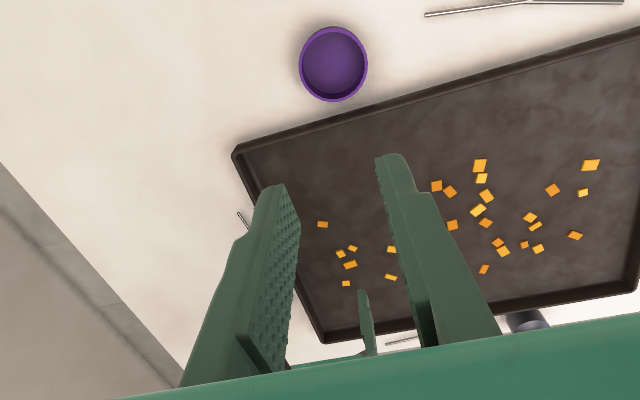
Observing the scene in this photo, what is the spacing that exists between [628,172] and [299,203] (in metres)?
0.530

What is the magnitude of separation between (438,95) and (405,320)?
0.482 metres

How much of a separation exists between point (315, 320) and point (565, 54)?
613 mm

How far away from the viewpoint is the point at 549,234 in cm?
59.3

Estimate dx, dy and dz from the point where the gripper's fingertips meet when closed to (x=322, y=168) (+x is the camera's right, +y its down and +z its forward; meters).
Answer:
(-0.002, -0.042, 0.391)

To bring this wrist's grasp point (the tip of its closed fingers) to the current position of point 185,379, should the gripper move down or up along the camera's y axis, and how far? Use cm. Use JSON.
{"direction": "down", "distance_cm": 4.6}

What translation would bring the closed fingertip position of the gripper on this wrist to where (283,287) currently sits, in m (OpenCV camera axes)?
(-0.018, 0.036, -0.044)

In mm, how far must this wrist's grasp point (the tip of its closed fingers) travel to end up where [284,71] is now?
366

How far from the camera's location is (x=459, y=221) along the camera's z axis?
583 mm

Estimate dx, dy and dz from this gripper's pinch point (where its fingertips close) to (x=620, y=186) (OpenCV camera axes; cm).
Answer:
(48.3, -1.3, 39.3)

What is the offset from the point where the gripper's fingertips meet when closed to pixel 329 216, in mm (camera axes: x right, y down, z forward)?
(10, 38, 439)

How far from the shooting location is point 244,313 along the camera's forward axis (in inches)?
3.12

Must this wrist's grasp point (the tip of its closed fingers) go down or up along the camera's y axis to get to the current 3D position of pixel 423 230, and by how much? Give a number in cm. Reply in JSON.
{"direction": "down", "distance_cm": 1.7}

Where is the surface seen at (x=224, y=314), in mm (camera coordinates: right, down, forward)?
(-23, 28, 80)

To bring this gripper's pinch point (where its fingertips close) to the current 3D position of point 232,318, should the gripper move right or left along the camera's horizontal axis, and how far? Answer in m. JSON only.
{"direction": "left", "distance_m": 0.027}

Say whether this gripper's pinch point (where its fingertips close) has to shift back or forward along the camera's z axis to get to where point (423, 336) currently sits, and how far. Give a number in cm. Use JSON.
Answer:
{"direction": "back", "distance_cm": 7.2}

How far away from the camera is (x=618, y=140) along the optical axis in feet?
1.636

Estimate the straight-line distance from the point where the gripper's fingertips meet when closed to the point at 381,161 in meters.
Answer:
0.029

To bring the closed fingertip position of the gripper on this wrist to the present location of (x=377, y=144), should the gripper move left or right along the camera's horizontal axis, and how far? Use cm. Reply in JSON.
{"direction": "right", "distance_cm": 8.3}

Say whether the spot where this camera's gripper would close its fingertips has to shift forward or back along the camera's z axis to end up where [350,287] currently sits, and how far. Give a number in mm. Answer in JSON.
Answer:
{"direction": "forward", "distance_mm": 530}
